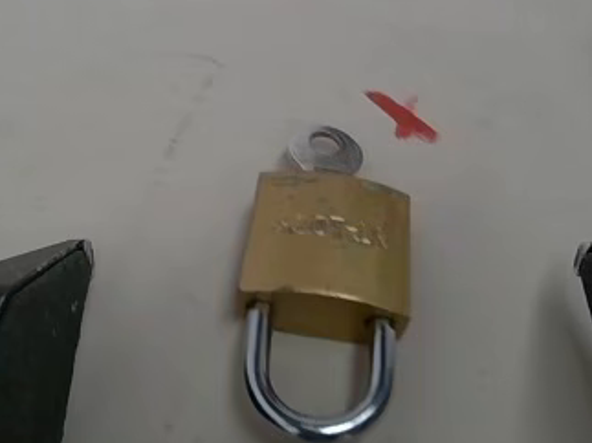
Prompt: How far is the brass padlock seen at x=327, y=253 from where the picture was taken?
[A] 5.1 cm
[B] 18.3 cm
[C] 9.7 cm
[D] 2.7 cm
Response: C

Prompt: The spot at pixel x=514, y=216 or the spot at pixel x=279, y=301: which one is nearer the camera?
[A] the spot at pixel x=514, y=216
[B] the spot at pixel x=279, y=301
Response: B

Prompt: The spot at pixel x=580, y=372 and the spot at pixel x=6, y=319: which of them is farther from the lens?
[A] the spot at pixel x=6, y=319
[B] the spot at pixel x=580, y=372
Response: B

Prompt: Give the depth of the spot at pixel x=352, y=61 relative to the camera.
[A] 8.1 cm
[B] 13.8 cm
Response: B

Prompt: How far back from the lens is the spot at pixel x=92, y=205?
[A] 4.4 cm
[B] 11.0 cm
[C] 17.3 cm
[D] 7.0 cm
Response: B

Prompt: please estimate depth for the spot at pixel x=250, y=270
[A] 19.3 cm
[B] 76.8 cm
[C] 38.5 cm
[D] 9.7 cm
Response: D

